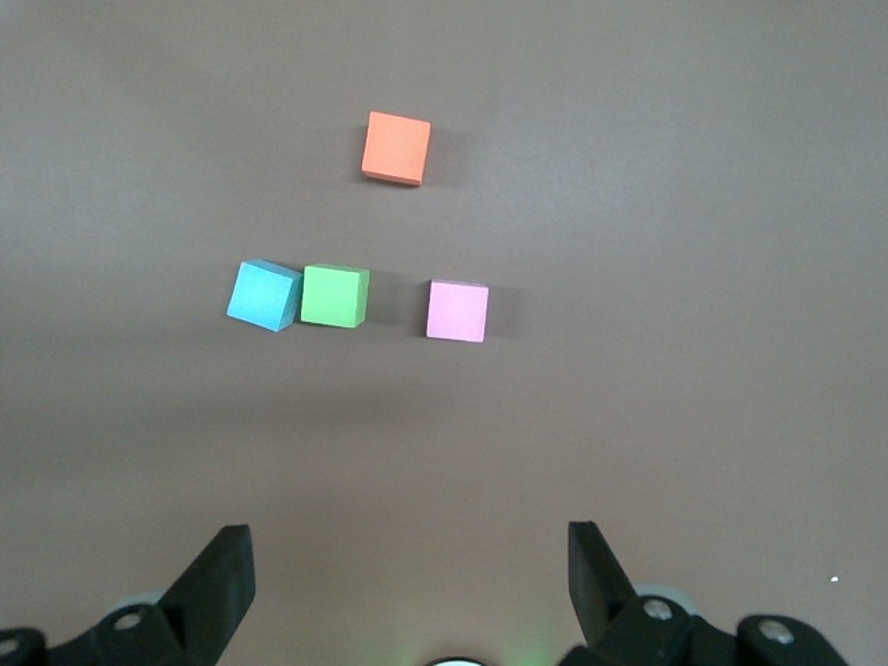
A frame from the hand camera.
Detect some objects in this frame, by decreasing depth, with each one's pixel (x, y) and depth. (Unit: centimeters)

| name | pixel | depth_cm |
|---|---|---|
| pink cube | [457, 311] | 58.0 |
| blue cube | [267, 294] | 57.6 |
| green cube | [332, 294] | 57.5 |
| orange cube | [396, 147] | 55.2 |

